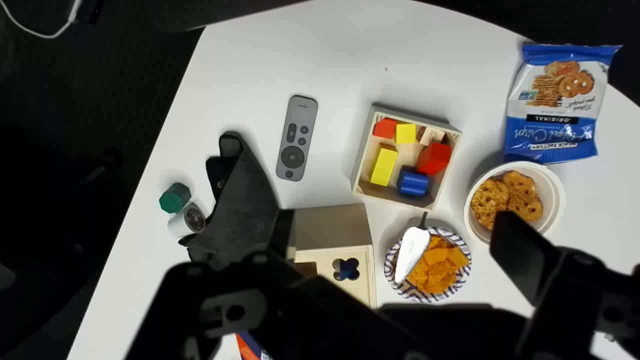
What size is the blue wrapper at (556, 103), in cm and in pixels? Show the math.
Real span ≈ 17.7 cm
Edges: (544, 163), (569, 45)
Span in pixels = √((569 − 544)² + (163 − 45)²) = 121 px
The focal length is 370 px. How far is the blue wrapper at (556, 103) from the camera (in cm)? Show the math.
Depth = focal length × real span / span in pixels = 370 × 17.7 / 121 = 54.1 cm
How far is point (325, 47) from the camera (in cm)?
55.4
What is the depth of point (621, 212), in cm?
63.9
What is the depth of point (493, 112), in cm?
58.2
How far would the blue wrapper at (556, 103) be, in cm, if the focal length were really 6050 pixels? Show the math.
Depth = focal length × real span / span in pixels = 6050 × 17.7 / 121 = 885.0 cm
